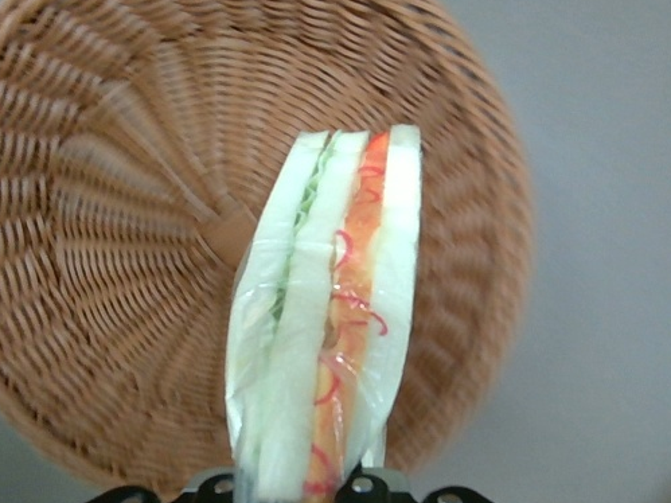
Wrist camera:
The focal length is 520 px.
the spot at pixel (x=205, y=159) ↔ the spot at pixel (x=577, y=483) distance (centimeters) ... 30
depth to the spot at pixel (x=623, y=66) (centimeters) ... 29
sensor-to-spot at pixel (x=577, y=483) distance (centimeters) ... 32
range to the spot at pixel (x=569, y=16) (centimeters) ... 28
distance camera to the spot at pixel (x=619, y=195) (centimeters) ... 29
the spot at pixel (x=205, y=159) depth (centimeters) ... 29
